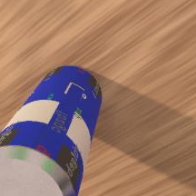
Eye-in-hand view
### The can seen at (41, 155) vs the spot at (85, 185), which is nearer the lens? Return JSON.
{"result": "can seen at (41, 155)"}

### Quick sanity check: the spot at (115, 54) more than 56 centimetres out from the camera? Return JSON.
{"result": false}

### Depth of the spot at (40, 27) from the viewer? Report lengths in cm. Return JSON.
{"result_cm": 25.6}

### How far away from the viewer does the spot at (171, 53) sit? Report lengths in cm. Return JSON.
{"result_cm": 25.3}

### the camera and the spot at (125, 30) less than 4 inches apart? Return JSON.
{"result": false}

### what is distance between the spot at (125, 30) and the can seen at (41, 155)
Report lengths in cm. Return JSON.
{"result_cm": 13.8}

